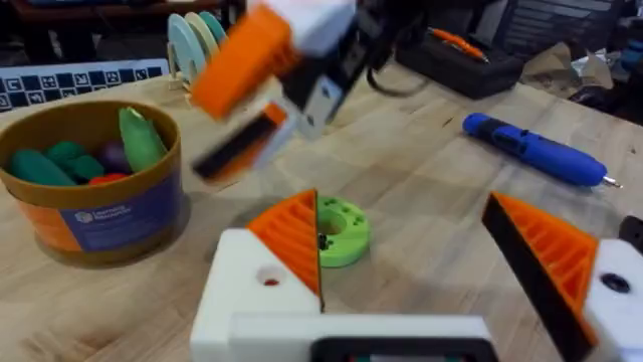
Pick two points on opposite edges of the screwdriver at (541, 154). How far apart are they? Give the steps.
Real size ≈ 4.2 cm
Opposite edges: (536, 167), (549, 140)
Size in the image = √((549 − 536)² + (167 − 140)²) = 30 px
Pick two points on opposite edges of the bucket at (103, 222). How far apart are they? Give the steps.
Real size ≈ 15.5 cm
Opposite edges: (87, 102), (94, 264)
Size in the image = √((94 − 87)² + (264 − 102)²) = 162 px
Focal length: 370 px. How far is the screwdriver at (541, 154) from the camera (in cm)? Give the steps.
Depth = focal length × real size ÷ size in the image = 370 × 4.2 ÷ 30 = 51.8 cm
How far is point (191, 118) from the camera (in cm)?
54.9
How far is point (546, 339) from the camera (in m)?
0.324
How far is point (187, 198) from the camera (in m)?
0.410
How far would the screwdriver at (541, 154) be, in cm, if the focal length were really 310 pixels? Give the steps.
Depth = focal length × real size ÷ size in the image = 310 × 4.2 ÷ 30 = 43.4 cm
